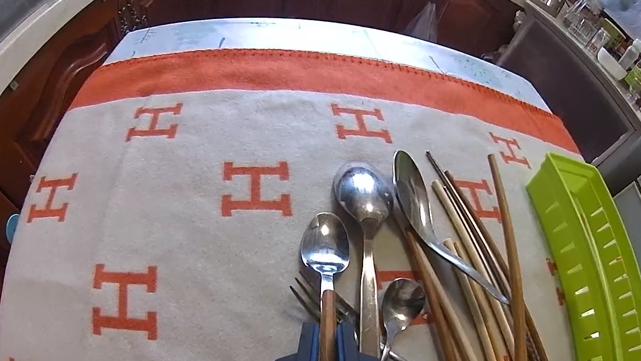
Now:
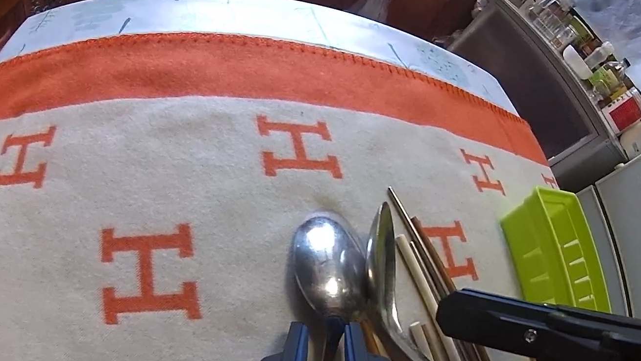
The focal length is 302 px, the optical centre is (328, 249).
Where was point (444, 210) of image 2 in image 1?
[473, 171]
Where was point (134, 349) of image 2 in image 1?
[240, 232]
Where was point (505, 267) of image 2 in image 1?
[530, 218]
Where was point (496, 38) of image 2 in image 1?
[538, 49]
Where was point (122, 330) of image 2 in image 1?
[234, 220]
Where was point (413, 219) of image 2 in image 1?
[446, 172]
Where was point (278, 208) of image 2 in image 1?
[347, 157]
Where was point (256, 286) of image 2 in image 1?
[331, 200]
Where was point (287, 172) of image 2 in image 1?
[353, 137]
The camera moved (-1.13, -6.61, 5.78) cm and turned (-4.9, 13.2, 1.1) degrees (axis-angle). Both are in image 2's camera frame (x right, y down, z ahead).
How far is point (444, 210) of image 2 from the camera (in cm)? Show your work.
Same point in image 1: (473, 171)
Lens distortion: too large to triangulate
Depth ≈ 20.0 cm
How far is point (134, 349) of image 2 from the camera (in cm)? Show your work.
Same point in image 1: (240, 232)
Lens distortion: too large to triangulate
Depth ≈ 10.3 cm
